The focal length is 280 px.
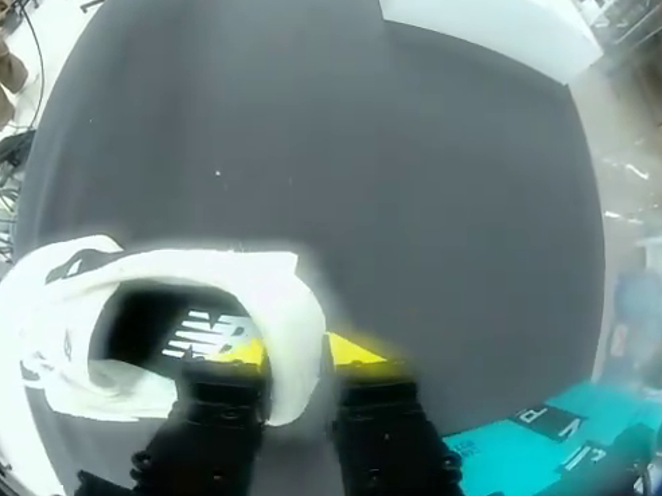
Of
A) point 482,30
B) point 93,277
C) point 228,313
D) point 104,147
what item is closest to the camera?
point 93,277

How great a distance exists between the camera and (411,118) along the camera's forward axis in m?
0.21

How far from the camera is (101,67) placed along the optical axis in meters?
0.18

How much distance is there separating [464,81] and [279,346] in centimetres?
28.0

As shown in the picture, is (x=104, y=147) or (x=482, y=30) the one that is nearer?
(x=104, y=147)

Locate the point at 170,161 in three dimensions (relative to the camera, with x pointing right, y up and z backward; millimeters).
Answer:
(-124, 66, -188)

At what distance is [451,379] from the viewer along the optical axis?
0.20m

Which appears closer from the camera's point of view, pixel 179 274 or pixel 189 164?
pixel 179 274

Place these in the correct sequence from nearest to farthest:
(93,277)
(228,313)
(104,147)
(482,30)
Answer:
(93,277) < (228,313) < (104,147) < (482,30)

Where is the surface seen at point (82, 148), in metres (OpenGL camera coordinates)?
(-0.231, 0.091, -0.178)

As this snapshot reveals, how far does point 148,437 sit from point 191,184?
223mm

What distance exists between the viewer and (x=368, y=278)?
19.8 cm

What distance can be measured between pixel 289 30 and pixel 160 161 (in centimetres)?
17.1

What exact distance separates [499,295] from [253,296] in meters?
0.21

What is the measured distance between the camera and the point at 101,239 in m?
0.17

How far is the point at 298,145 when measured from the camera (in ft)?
0.65

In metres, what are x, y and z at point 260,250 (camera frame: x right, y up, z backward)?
(-0.048, -0.002, -0.191)

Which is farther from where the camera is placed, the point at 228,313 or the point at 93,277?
the point at 228,313

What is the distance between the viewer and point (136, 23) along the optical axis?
192 mm

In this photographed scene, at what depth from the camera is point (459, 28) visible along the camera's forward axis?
214 mm

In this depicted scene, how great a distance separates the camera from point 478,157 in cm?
21.6

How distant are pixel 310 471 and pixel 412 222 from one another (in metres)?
0.22

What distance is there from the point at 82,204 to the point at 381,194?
9.99 inches
